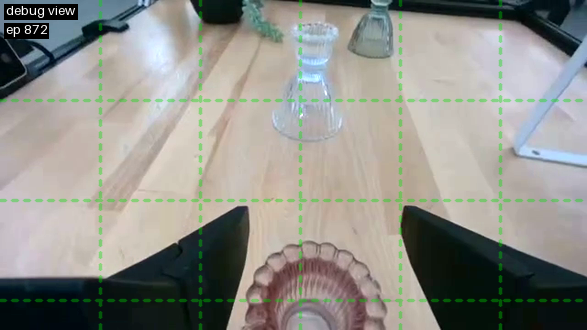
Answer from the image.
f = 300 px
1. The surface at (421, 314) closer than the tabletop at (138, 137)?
yep
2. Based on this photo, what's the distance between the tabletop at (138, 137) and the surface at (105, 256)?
approx 4.8 inches
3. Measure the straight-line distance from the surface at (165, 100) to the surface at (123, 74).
It's about 3.3 inches.
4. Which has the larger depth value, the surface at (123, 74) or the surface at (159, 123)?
My answer is the surface at (123, 74).
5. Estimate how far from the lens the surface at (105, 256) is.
Close to 7.3 inches.
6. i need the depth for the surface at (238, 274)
3.7 inches.
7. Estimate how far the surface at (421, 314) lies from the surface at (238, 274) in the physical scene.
5.1 inches or so.
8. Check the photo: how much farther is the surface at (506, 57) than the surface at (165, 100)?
Approximately 5.5 inches.
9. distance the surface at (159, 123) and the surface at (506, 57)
I'd say 20.1 inches.
